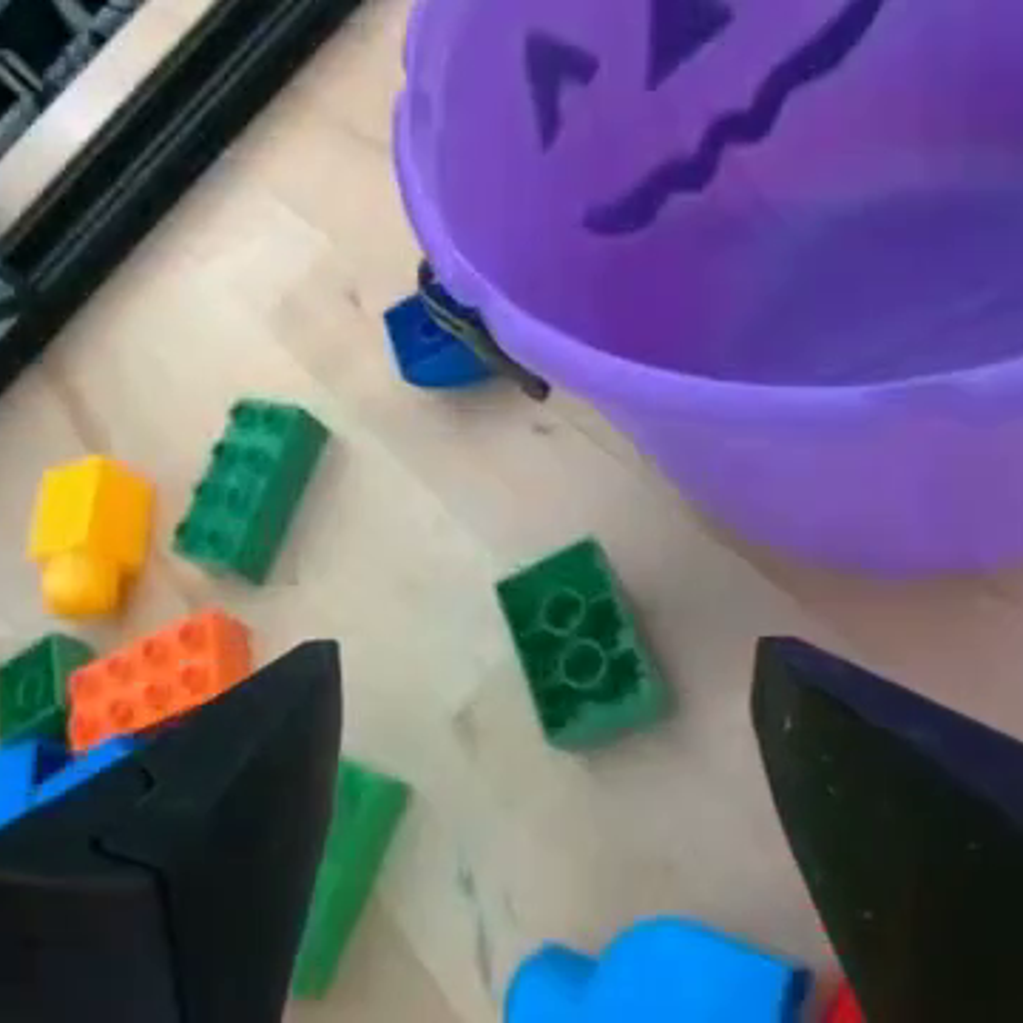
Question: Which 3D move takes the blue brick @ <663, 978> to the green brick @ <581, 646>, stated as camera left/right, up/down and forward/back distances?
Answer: Left 1.1 cm / up 6.4 cm / forward 5.0 cm

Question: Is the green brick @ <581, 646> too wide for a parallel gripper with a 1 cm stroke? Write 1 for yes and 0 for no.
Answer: 1

